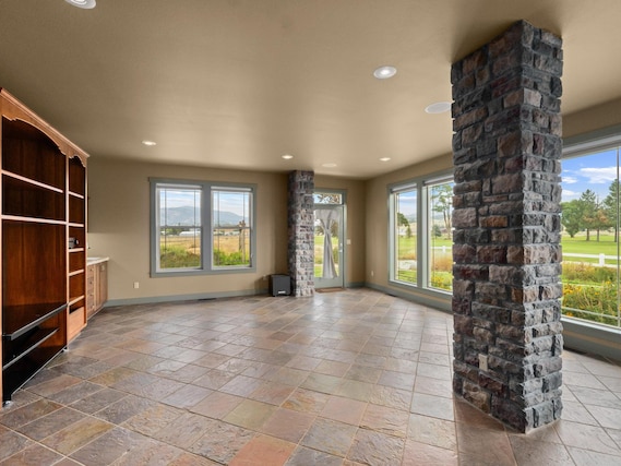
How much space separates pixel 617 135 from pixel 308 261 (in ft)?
16.7

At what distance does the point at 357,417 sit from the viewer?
2276 mm

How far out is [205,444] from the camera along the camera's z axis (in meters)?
2.02

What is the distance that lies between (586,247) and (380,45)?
11.0 feet

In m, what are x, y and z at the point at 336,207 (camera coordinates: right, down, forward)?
(0.62, -0.59, 7.67)

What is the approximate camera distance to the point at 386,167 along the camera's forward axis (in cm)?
648

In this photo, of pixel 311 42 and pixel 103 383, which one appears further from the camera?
pixel 103 383

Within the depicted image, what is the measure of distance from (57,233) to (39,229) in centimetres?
18

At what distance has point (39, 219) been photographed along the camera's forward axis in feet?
9.93

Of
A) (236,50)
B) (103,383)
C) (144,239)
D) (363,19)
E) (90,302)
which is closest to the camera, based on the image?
(363,19)

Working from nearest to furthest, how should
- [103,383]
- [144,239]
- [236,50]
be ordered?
1. [236,50]
2. [103,383]
3. [144,239]

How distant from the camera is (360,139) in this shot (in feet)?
15.1

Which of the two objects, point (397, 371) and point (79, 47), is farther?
point (397, 371)

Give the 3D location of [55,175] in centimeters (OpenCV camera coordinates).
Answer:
(-279, -63, 358)

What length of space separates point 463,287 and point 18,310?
4.12m

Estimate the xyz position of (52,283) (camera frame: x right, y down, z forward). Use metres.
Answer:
(-2.78, 0.54, 3.54)

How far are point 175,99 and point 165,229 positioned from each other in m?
3.58

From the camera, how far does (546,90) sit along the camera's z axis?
7.05 feet

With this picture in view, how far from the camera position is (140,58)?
252cm

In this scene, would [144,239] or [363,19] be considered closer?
[363,19]

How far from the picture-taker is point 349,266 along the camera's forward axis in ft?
25.5

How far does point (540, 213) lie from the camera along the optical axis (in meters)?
2.10

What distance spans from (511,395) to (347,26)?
2657 mm
